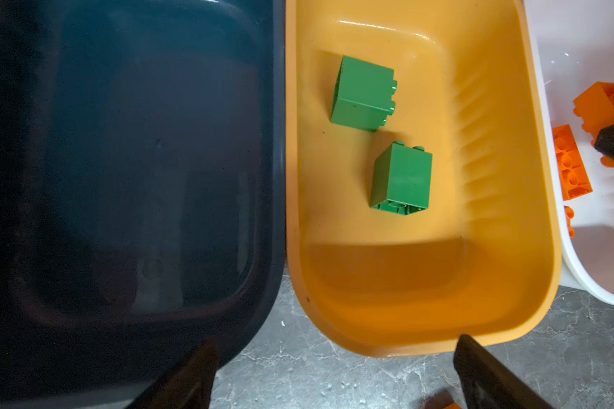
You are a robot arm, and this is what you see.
<question>If I flick the white tub seen at (x=607, y=40) sideways toward whichever left-or-right border of the image is farthest, does it go left or right?</question>
<answer>left</answer>
<question>Would the centre of the photo get closer to the yellow tub seen at (x=401, y=282) if the yellow tub seen at (x=401, y=282) were nudged slightly leftward?</question>
<answer>yes</answer>
